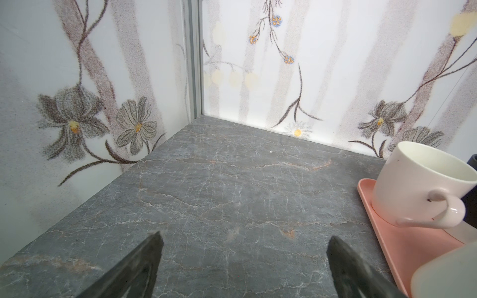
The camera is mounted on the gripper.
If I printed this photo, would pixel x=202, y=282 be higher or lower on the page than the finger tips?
lower
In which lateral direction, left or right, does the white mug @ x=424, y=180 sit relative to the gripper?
right
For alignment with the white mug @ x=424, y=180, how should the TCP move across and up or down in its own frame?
right by 21.8 centimetres, down by 3.5 centimetres
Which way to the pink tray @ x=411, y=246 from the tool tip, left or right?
right
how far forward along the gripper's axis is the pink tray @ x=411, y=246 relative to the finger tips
8.1 centimetres
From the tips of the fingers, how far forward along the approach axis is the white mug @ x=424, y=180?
9.6 centimetres
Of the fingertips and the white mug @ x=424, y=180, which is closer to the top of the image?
the white mug @ x=424, y=180
